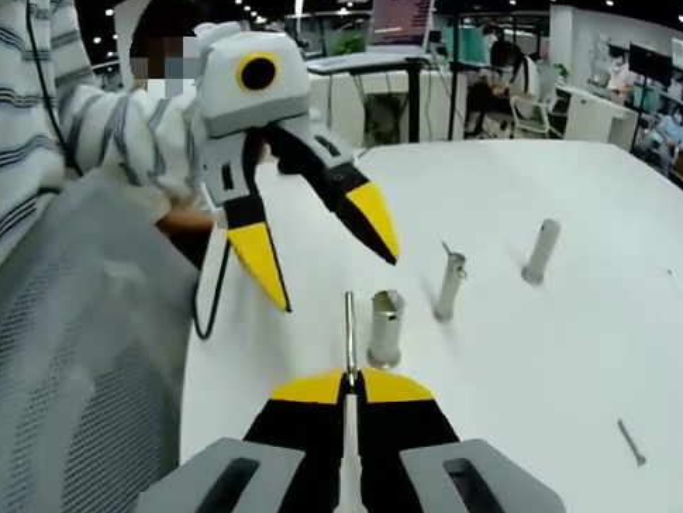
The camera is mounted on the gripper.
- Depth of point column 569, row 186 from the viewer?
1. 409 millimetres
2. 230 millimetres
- 1
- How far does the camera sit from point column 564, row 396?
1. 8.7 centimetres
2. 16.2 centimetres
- 2
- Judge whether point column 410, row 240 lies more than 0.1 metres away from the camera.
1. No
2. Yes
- 2
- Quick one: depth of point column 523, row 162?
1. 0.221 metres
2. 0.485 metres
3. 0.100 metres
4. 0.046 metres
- 2
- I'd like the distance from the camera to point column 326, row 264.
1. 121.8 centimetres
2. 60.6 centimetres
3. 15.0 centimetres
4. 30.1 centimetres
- 4
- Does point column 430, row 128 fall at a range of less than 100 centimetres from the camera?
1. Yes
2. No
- 2
